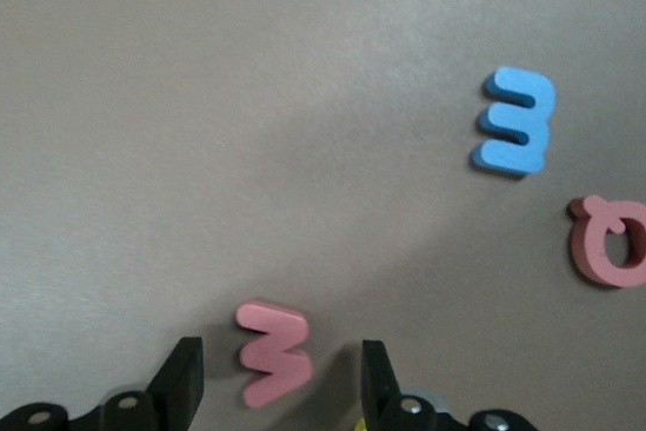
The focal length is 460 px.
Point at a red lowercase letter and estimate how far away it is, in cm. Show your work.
Location: (275, 355)
Edges: (270, 304), (278, 397)
Size in pixels = sqrt((278 - 270)^2 + (397 - 304)^2) = 93 px
Actual size ≈ 3.3 cm
Distance from the camera = focal length * actual size / size in pixels = 460 * 3.3 / 93 = 16.3 cm
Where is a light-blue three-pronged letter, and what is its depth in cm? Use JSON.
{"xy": [517, 120], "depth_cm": 16.5}
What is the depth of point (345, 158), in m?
0.167
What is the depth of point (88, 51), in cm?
16.2
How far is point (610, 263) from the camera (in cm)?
16.6
